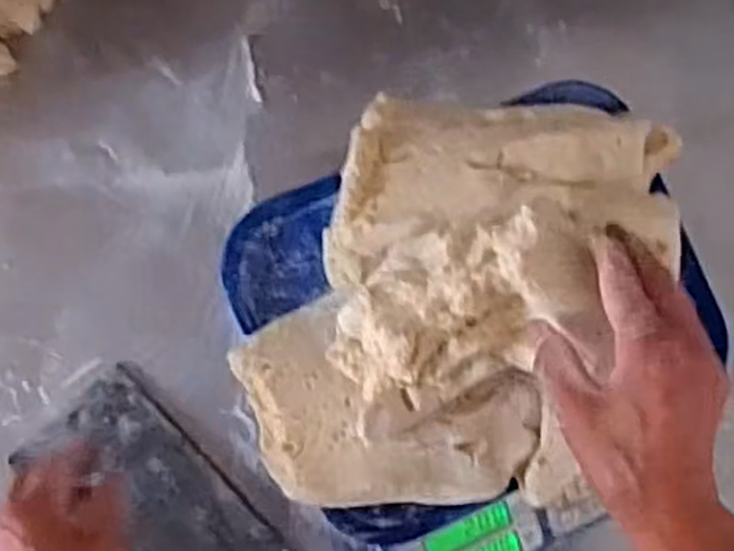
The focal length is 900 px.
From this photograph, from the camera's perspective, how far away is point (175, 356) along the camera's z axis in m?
0.667

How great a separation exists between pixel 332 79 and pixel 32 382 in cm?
31.6

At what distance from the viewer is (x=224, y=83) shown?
70.4cm

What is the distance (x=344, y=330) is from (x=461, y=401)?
0.082 metres

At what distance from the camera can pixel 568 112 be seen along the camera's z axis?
1.870 feet

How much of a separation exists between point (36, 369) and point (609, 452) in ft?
1.403

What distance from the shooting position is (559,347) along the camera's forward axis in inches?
18.06

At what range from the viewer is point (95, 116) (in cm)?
69.5

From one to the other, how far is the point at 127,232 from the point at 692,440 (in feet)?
1.432

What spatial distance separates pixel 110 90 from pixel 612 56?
38.8 centimetres

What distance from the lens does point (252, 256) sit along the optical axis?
584mm

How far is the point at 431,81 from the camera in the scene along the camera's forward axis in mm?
716

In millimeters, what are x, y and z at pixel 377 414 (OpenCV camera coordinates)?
(7, 79, 500)

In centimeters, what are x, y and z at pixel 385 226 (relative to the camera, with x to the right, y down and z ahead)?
(1.2, -2.8, 54.0)

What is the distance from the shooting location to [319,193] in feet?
1.941

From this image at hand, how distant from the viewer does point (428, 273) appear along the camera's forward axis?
510 millimetres

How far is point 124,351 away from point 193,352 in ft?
0.163

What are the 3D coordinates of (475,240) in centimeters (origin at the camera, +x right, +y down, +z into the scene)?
(6.2, -1.9, 51.1)
